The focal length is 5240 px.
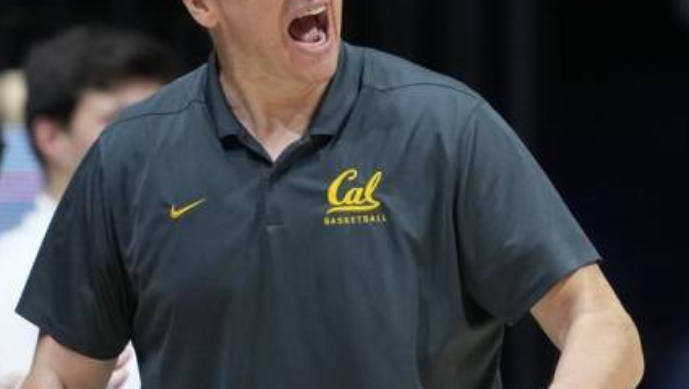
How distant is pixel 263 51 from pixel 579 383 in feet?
2.64

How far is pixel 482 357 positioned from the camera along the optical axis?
7874mm

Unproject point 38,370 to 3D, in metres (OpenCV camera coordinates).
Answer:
(-0.47, 0.27, 8.11)

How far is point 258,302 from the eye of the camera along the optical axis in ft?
25.1

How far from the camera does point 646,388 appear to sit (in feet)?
58.1

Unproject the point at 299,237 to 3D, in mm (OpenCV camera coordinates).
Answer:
(-66, 63, 7679)

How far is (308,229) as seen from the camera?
767 centimetres

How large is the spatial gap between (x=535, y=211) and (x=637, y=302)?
401 inches

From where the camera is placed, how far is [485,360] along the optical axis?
25.9 feet

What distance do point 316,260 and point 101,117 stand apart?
4424 millimetres

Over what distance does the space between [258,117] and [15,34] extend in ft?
22.6

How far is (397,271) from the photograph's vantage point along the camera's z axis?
7.68 metres

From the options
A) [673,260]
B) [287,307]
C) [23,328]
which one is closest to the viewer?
[287,307]

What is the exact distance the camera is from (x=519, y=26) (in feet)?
51.3

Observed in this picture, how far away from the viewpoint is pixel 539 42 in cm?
1625

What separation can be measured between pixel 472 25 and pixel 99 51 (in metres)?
3.55

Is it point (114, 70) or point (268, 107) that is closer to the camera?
point (268, 107)

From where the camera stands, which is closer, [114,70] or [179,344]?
[179,344]

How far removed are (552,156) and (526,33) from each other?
2.47m

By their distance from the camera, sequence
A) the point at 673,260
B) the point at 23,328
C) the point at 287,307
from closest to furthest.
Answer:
the point at 287,307, the point at 23,328, the point at 673,260

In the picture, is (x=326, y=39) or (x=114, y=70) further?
(x=114, y=70)

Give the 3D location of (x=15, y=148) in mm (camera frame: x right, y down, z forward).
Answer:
(-863, -121, 13743)

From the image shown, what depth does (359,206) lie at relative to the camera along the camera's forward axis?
25.2 feet
